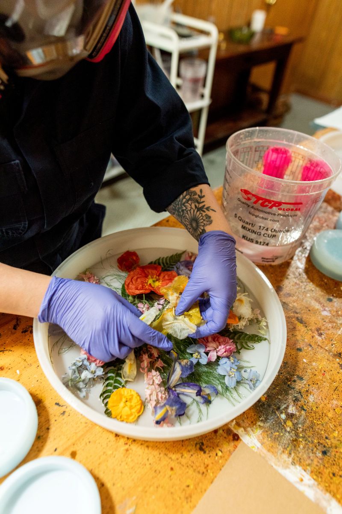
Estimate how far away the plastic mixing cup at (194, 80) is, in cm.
232.8
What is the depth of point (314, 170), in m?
0.92
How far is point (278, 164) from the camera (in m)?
0.98
